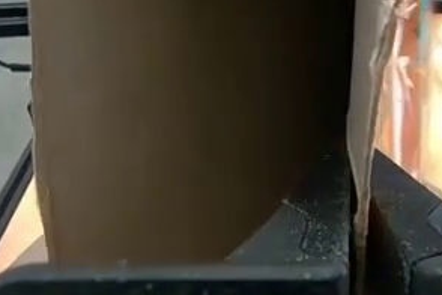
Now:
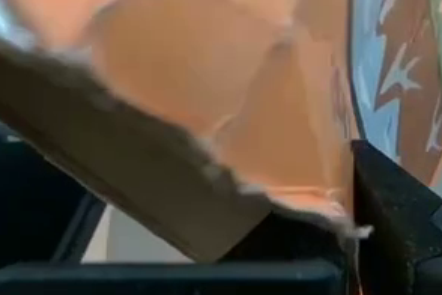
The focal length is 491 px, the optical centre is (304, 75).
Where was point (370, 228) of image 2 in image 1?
on the gripper
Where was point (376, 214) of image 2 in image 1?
on the gripper
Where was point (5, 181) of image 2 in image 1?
out of view
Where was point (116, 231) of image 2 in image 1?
out of view
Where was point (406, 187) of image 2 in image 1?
on the gripper
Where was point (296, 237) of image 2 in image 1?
on the gripper
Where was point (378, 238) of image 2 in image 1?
on the gripper
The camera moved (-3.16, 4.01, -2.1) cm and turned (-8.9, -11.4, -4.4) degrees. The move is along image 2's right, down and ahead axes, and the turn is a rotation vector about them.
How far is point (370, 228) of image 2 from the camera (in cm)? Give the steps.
Same point in image 1: it moves with the camera, so can't triangulate
Depth by eye ≈ 8.0 cm
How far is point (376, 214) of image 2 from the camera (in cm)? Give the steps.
Same point in image 1: it moves with the camera, so can't triangulate
Depth by eye ≈ 7.7 cm
